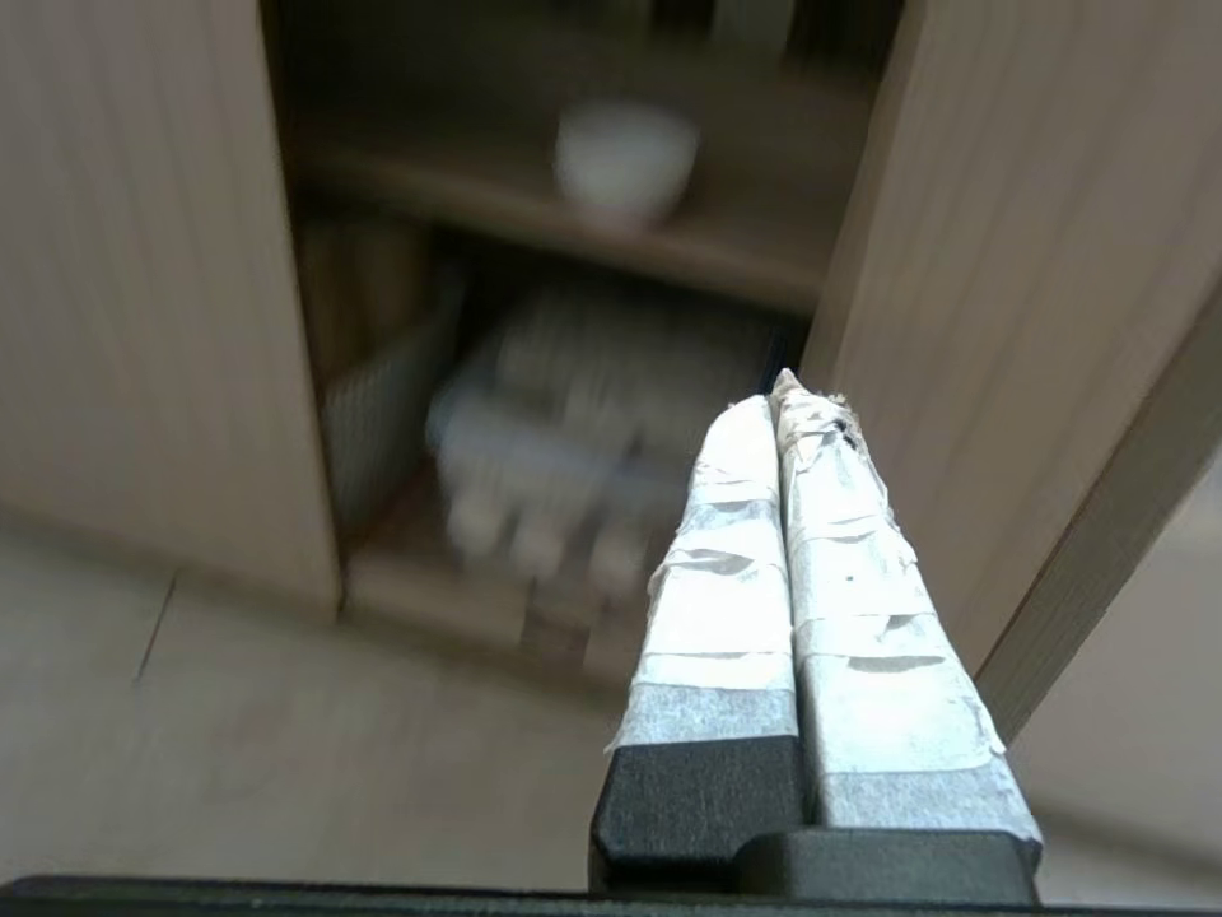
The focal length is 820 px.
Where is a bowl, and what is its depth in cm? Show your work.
Position in the image: (623, 157)
Edges: (555, 153), (689, 176)
Apparent size = √((689 − 555)² + (176 − 153)²) = 136 px
Physical size ≈ 11.2 cm
Depth = focal length × physical size / apparent size = 820 × 11.2 / 136 = 67.5 cm
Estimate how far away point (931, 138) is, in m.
0.377
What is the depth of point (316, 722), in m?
0.835
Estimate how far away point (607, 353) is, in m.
0.934
